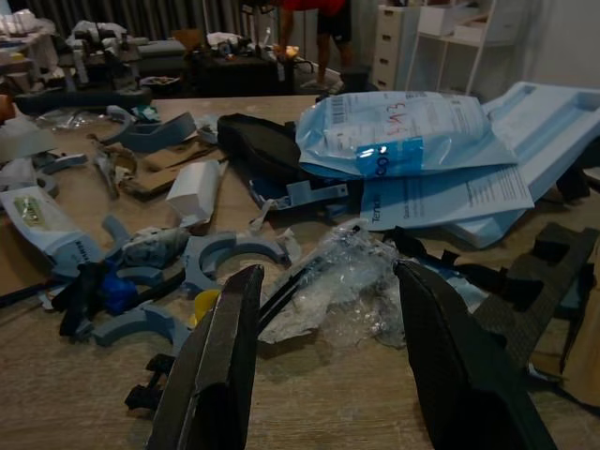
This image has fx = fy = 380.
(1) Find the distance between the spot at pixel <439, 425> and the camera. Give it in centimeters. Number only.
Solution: 8
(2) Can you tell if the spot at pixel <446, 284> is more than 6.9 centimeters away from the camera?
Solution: Yes.
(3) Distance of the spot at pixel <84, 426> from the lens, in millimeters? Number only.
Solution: 187
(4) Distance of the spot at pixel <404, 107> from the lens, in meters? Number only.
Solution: 0.37
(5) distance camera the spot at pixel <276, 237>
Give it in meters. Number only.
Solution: 0.32
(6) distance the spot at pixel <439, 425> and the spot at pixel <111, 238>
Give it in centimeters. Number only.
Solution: 31
